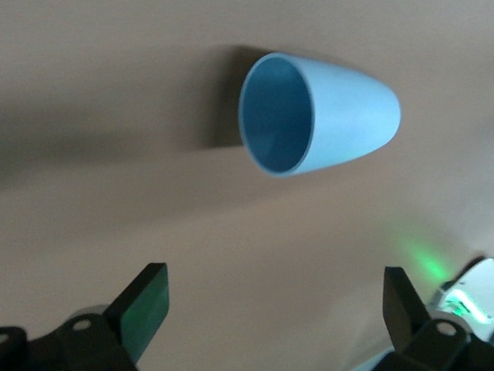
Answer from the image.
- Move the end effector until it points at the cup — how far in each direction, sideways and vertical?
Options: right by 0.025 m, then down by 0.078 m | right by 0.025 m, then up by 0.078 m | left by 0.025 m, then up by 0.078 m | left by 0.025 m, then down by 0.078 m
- right by 0.025 m, then up by 0.078 m
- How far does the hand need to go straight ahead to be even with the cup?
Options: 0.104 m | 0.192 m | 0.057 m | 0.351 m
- 0.057 m
